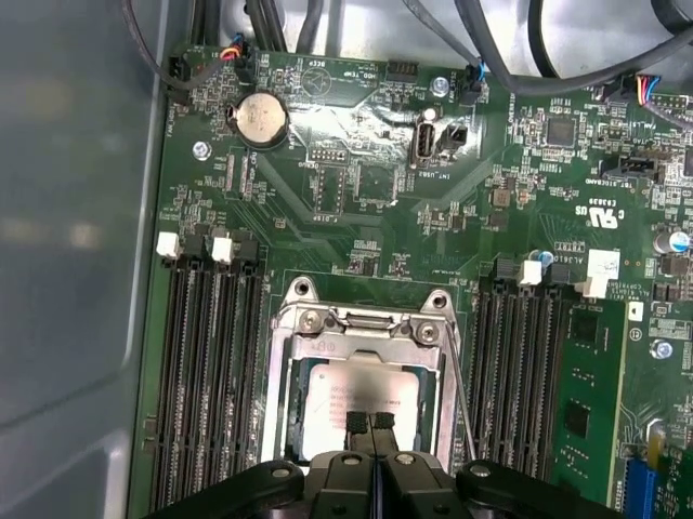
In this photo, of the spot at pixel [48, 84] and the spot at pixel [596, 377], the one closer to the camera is the spot at pixel [48, 84].
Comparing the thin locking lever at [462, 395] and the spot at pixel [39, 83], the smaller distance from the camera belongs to the spot at pixel [39, 83].
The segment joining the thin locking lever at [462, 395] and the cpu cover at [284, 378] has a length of 7.2 centimeters.
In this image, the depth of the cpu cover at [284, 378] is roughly 17.2 centimeters.
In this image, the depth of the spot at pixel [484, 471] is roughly 10.6 centimeters.
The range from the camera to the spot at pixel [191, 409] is 17.2 centimeters.
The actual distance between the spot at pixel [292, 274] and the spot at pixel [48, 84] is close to 9.9 centimeters.
